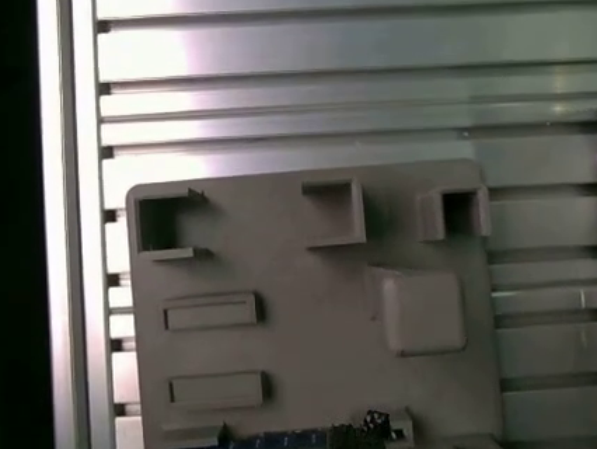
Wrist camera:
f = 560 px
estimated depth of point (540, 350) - 33.9cm
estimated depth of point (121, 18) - 35.2cm
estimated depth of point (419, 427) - 33.1cm
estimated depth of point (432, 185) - 33.8cm
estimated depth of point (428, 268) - 33.5cm
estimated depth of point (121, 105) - 35.1cm
